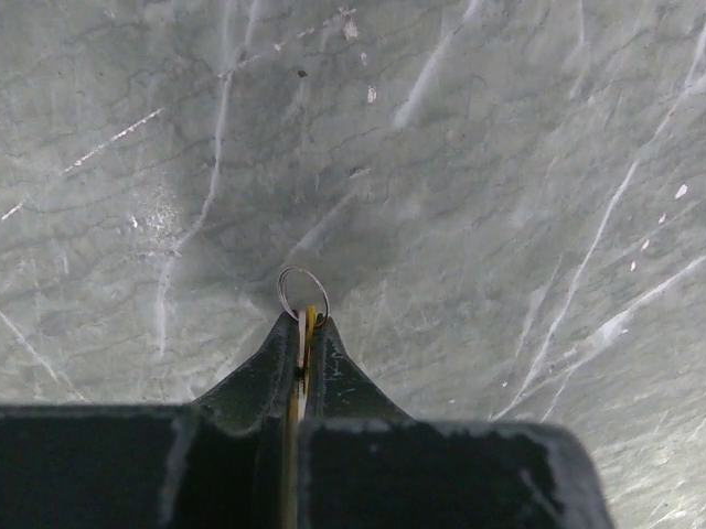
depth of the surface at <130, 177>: 11.7 centimetres
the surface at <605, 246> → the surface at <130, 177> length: 15.1 centimetres
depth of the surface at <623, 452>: 26.0 centimetres
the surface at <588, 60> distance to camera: 12.5 centimetres
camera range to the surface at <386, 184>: 13.4 centimetres
